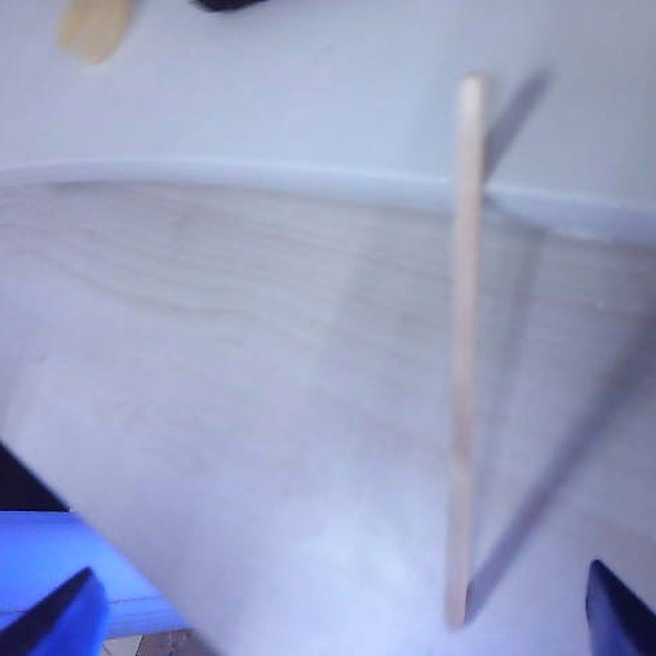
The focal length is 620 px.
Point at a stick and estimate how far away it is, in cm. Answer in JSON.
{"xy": [472, 92], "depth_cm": 15.0}
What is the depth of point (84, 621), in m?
0.086
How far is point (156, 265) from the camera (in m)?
0.324
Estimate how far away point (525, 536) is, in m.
0.167
